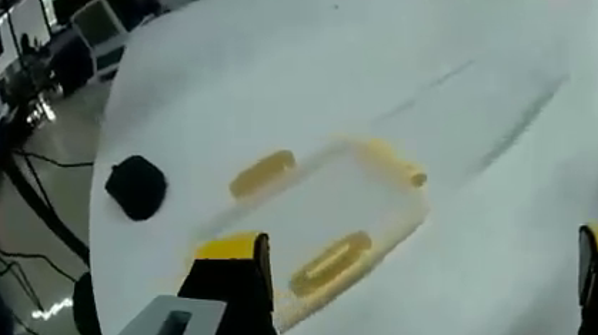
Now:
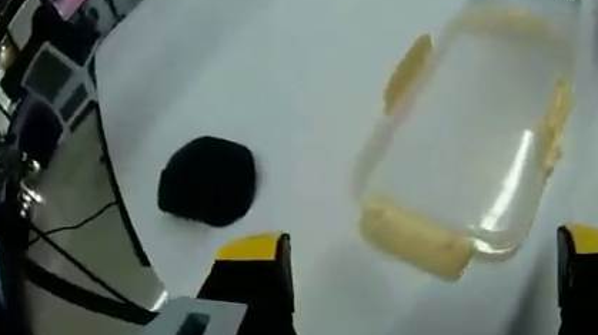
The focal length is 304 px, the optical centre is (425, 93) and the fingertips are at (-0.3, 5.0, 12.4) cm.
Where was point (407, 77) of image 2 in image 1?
[258, 180]
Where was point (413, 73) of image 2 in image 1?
[267, 178]
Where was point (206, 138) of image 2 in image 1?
[139, 158]
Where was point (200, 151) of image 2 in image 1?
[133, 166]
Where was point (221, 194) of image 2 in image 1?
[137, 201]
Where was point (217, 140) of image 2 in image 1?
[145, 161]
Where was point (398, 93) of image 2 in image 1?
[247, 189]
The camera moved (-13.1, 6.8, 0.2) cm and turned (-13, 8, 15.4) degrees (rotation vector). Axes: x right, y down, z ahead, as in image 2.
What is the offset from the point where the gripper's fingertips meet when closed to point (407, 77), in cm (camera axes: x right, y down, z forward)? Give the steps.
Match in image 1: (258, 180)
Lens distortion: too large to triangulate
Estimated depth ≈ 19.9 cm
Right of the camera = (x − centre x) × depth / focal length = (407 − 425) × 19.9 / 304 = -1.2 cm
Down from the camera = (y − centre y) × depth / focal length = (77 − 93) × 19.9 / 304 = -1.0 cm
From the fingertips = (right, down, depth) − fingertips = (-1.2, -1.0, 19.9) − (-0.3, 5.0, 12.4) = (-0.9, -6.0, 7.5) cm
Between the fingers? no
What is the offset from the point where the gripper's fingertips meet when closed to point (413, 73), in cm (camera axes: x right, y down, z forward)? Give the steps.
Match in image 1: (267, 178)
Lens distortion: too large to triangulate
Estimated depth ≈ 20.4 cm
Right of the camera = (x − centre x) × depth / focal length = (413 − 425) × 20.4 / 304 = -0.8 cm
Down from the camera = (y − centre y) × depth / focal length = (73 − 93) × 20.4 / 304 = -1.3 cm
From the fingertips = (right, down, depth) − fingertips = (-0.8, -1.3, 20.4) − (-0.3, 5.0, 12.4) = (-0.5, -6.3, 8.0) cm
Between the fingers? no
